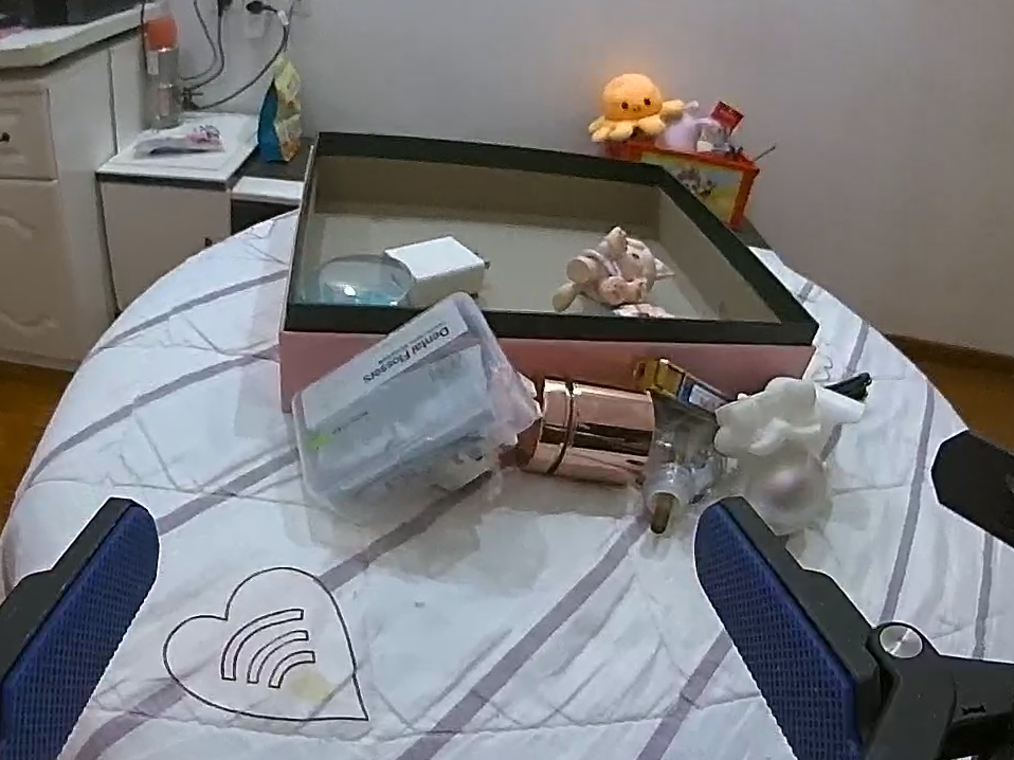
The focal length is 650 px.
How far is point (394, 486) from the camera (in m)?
0.26
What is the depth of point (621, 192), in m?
0.50
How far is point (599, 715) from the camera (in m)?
0.18
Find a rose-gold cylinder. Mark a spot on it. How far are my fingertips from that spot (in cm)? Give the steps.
Where the fingertips would meet: at (419, 486), depth ≈ 13.1 cm
Rose-gold cylinder: at (592, 433), depth ≈ 26.4 cm
Forward = object depth − fingertip depth = 26.4 − 13.1 = 13.3 cm
Right of the fingertips ≈ 7.2 cm
Down from the fingertips ≈ 1.4 cm
Distance = √(forward² + right² + down²) = √(13.3² + 7.2² + 1.4²) = 15.2 cm
